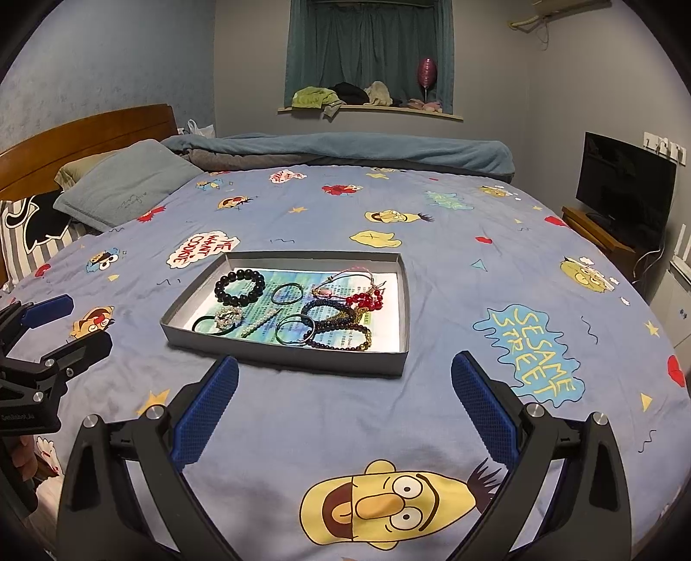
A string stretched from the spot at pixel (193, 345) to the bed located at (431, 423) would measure 27 centimeters.
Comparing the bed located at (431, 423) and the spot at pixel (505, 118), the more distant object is the spot at pixel (505, 118).
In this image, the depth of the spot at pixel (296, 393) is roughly 23 centimeters.
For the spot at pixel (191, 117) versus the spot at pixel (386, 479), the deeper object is the spot at pixel (191, 117).
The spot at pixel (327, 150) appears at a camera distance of 113 centimeters.
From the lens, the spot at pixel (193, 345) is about 28 centimeters away.
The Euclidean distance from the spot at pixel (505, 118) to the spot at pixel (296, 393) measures 266 centimeters.
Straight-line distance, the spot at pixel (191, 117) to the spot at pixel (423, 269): 229 centimeters.
